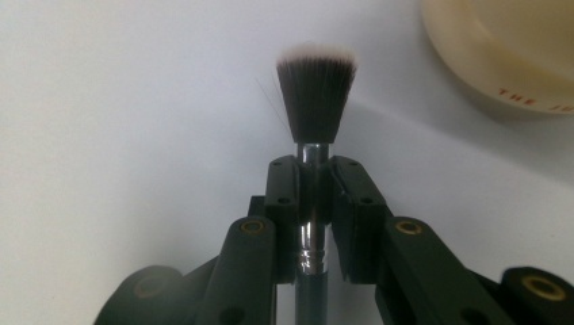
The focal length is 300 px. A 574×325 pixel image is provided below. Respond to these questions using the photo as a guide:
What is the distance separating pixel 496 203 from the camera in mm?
123

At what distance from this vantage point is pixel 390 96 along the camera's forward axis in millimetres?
131

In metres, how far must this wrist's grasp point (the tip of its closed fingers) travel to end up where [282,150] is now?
0.032

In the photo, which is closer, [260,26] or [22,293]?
[260,26]

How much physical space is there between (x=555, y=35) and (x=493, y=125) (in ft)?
0.180

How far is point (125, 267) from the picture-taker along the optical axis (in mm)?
156

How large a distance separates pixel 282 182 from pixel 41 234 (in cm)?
16.7

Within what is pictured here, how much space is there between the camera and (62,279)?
16.4cm

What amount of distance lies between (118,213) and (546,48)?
0.188m

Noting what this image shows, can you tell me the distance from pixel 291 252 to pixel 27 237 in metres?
0.178

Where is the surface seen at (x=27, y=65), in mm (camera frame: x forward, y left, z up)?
(166, 147, 55)

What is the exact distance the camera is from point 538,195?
120 mm

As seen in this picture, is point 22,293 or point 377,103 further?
point 22,293

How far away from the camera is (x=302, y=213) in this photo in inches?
3.40

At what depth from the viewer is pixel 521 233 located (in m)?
0.122

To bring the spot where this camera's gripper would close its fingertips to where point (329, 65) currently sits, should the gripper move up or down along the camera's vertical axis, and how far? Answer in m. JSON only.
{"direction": "up", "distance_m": 0.031}

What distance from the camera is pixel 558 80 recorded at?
0.293 ft

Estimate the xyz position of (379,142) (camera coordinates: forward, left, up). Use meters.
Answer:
(0.132, -0.042, 0.008)

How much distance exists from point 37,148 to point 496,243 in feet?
0.780

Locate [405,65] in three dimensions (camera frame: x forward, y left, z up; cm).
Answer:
(12.9, -5.2, 4.2)

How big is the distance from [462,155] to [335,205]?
0.249 feet

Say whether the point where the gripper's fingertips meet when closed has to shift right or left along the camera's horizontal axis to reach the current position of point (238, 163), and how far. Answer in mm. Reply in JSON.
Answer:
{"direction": "left", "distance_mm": 32}

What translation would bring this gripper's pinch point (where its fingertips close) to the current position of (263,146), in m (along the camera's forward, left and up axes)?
(0.029, 0.020, 0.014)

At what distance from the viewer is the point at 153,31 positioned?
0.496ft
